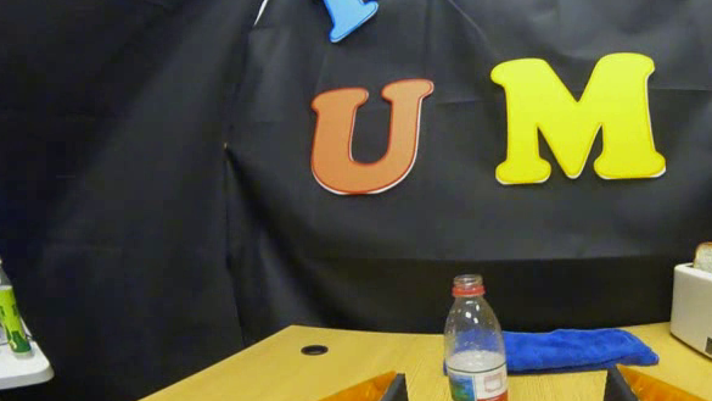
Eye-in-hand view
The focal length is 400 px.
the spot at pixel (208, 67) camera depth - 929 mm
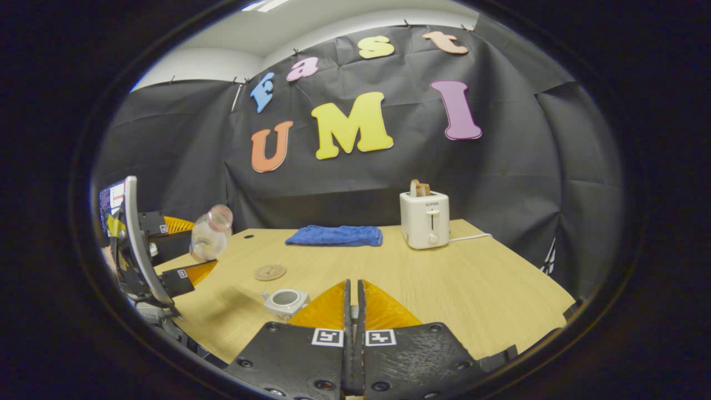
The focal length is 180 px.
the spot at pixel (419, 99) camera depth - 573 mm
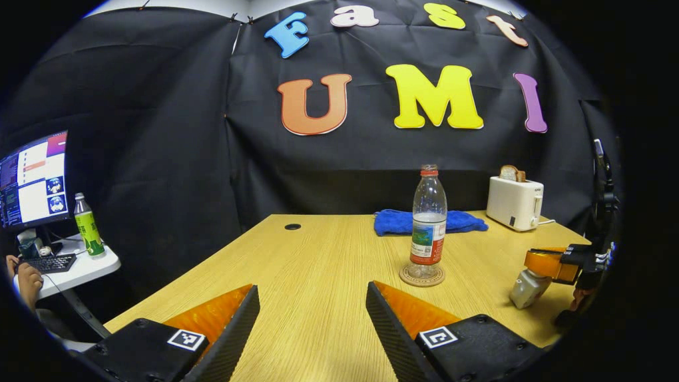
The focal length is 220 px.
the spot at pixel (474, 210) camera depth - 651 mm
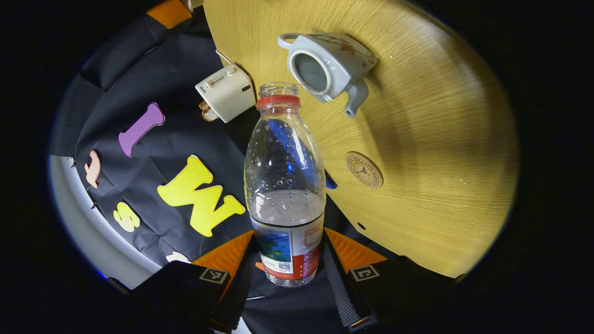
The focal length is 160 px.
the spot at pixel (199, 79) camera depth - 507 mm
